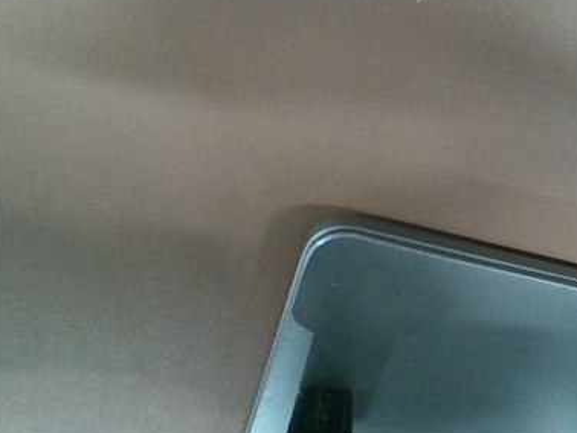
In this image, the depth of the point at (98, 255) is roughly 14.8cm.
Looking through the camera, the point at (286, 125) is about 12.8cm away.
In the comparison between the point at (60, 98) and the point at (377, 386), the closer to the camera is the point at (60, 98).
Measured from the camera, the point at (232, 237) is 14.4cm away.
